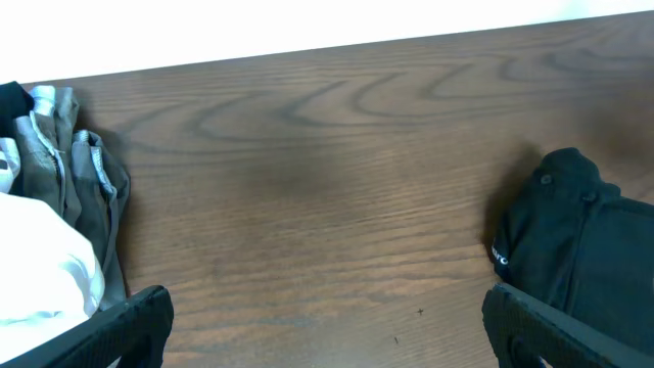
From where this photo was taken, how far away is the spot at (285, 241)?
35.9 cm

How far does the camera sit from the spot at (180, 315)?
31.8 cm

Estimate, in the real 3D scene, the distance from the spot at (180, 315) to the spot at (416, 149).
32.5 cm

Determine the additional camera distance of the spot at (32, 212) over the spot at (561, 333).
16.3 cm

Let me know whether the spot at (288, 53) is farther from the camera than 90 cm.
no

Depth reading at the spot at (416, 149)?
42.5 cm

